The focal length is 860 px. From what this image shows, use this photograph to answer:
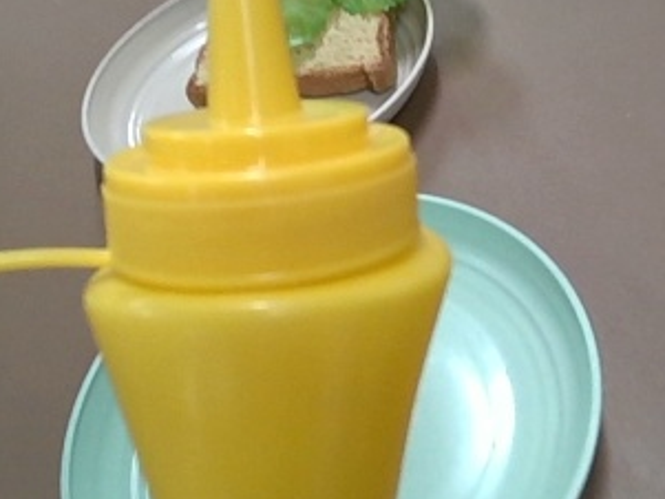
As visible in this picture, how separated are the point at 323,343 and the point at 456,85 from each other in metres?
0.375

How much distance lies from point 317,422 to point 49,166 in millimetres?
438

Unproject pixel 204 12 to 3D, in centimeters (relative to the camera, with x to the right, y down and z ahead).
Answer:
(-7.8, -14.6, 53.1)

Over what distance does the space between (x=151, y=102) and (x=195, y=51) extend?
4.6 centimetres

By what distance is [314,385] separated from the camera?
0.289 feet

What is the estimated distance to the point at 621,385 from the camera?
1.001ft

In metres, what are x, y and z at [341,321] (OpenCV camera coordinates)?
(0.001, 0.007, 0.087)

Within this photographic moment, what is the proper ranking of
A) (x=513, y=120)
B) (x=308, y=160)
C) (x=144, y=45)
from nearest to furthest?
(x=308, y=160) → (x=513, y=120) → (x=144, y=45)

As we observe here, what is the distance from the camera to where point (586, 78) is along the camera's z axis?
1.376 feet

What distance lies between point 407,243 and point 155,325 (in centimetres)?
2.8

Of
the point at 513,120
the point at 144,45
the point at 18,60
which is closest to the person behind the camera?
the point at 513,120

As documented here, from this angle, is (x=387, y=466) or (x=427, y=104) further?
(x=427, y=104)

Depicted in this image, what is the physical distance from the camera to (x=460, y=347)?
1.076ft

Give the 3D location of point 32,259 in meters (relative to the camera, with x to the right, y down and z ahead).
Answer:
(-0.149, 0.005, 0.436)

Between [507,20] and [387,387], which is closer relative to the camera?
[387,387]

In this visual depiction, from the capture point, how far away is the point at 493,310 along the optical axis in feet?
1.082

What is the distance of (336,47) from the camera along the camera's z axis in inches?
17.61

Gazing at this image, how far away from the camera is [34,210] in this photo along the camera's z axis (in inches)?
18.55

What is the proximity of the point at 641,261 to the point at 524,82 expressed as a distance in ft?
0.428

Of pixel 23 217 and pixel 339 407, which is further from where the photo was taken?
pixel 23 217

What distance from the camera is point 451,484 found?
294mm

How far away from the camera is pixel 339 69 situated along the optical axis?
441 millimetres
